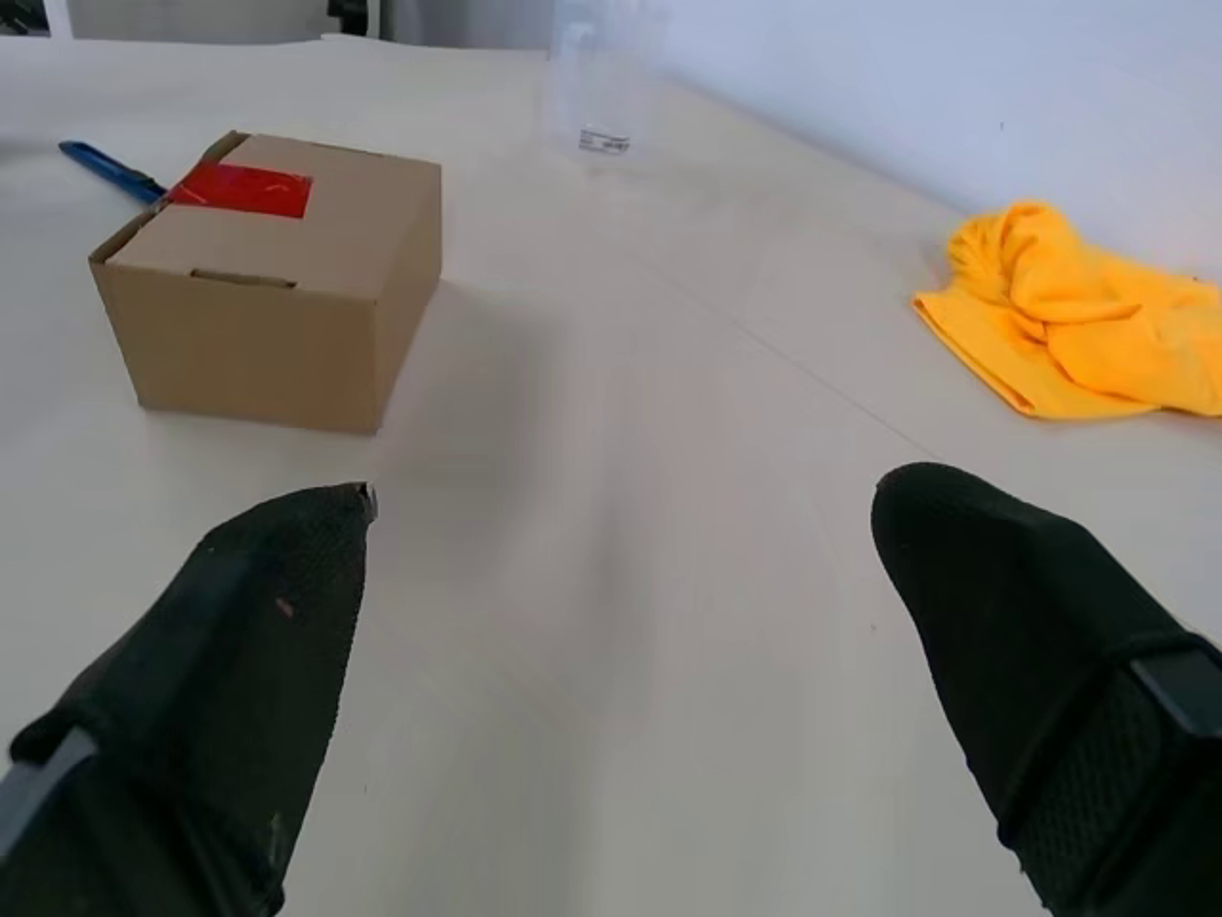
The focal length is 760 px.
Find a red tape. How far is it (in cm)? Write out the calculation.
Location: (222, 186)
Endpoints: (182, 181), (309, 196)
Apparent size = √((309 - 182)² + (196 - 181)²) = 128 px
Physical size ≈ 4.7 cm
Distance = focal length × physical size / apparent size = 760 × 4.7 / 128 = 27.9 cm
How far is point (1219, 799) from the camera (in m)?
0.055
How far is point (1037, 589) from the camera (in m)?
0.069
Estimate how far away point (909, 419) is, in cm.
38.9
